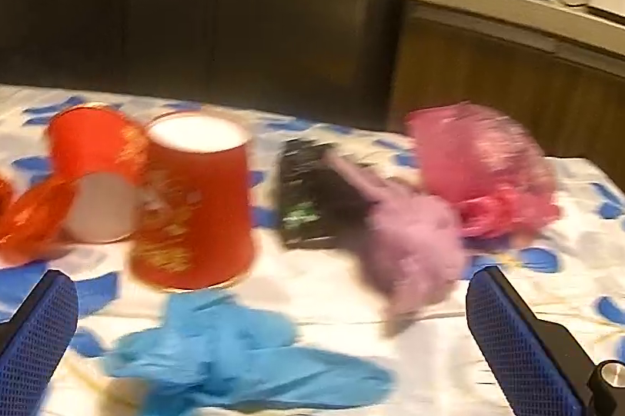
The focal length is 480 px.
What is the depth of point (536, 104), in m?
0.801
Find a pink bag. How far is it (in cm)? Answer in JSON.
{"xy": [481, 161], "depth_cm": 30.0}
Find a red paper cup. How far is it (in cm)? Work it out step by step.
Location: (195, 221)
Opposite edges: (142, 195), (249, 209)
Span in pixels = √((249 - 142)² + (209 - 195)²) = 108 px
True span ≈ 5.5 cm
Distance from the camera = focal length × true span / span in pixels = 480 × 5.5 / 108 = 24.4 cm
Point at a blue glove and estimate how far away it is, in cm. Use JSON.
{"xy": [216, 353], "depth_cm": 16.9}
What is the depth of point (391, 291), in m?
0.257
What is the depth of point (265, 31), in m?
0.959
